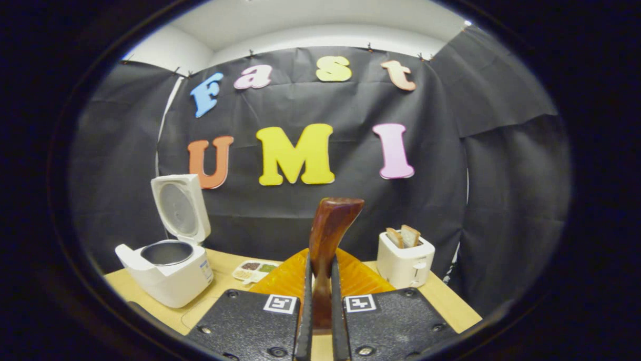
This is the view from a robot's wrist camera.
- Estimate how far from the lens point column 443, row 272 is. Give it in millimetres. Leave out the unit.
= 670
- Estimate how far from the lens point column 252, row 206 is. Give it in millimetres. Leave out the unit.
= 731
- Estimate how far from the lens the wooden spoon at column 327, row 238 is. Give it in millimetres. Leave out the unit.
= 102
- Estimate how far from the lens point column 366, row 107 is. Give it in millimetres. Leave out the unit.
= 730
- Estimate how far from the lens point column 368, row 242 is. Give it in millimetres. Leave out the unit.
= 715
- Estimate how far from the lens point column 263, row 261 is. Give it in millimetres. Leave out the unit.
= 578
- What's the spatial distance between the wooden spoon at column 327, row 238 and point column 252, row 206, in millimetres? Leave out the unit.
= 713
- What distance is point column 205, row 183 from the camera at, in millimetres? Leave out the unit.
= 720
